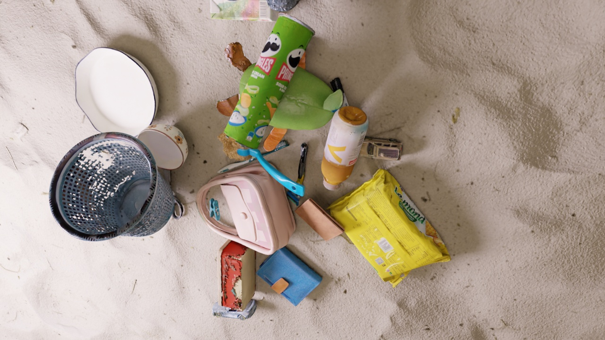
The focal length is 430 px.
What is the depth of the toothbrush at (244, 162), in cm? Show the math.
Opposite edges: (218, 173), (288, 142)
True size across the view ≈ 17.0 cm
Apparent size = √((288 - 218)² + (173 - 142)²) = 77 px
Depth = focal length · true size / apparent size = 430 · 17.0 / 77 = 94.9 cm
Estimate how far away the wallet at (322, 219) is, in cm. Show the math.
Opposite edges: (302, 203), (337, 236)
True size across the view ≈ 10.2 cm
Apparent size = √((337 - 302)² + (236 - 203)²) = 48 px
Depth = focal length · true size / apparent size = 430 · 10.2 / 48 = 91.4 cm
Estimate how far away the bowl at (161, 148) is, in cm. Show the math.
Opposite edges: (150, 125), (180, 166)
True size across the view ≈ 11.4 cm
Apparent size = √((180 - 150)² + (166 - 125)²) = 51 px
Depth = focal length · true size / apparent size = 430 · 11.4 / 51 = 96.1 cm
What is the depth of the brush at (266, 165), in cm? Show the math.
Opposite edges: (220, 169), (304, 195)
True size across the view ≈ 17.7 cm
Apparent size = √((304 - 220)² + (195 - 169)²) = 88 px
Depth = focal length · true size / apparent size = 430 · 17.7 / 88 = 86.5 cm
